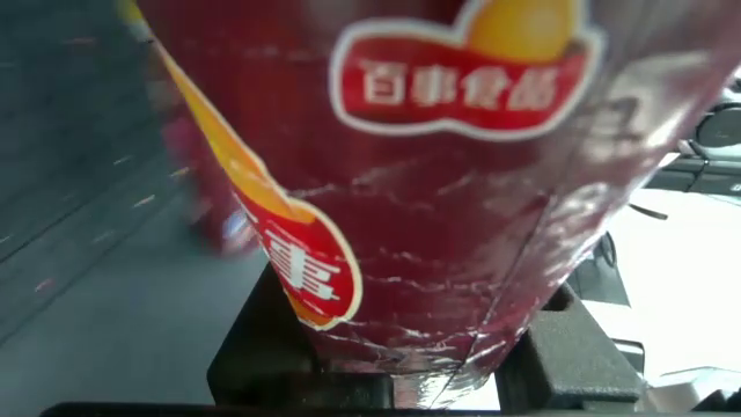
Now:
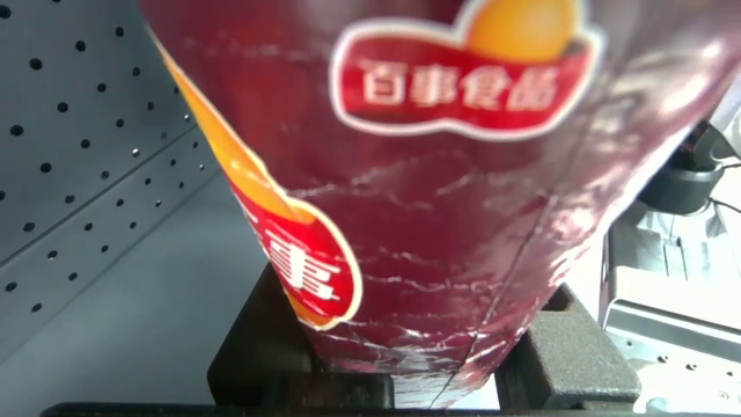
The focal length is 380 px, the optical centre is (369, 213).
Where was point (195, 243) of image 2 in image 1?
[99, 319]
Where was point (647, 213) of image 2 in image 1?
hidden
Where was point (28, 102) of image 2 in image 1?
out of view
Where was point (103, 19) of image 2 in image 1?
out of view
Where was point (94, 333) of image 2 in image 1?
out of view
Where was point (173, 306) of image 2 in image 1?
[73, 389]
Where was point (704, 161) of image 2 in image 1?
hidden
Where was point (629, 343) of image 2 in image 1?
hidden
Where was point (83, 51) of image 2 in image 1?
out of view
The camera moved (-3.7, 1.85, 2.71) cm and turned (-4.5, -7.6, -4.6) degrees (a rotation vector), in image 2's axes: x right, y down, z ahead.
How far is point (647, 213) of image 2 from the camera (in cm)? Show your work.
Match in image 1: hidden, so can't triangulate
Depth by eye ~ 51.4 cm
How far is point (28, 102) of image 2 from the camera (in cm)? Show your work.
Match in image 1: out of view, so can't triangulate
Depth by eye ~ 18.4 cm
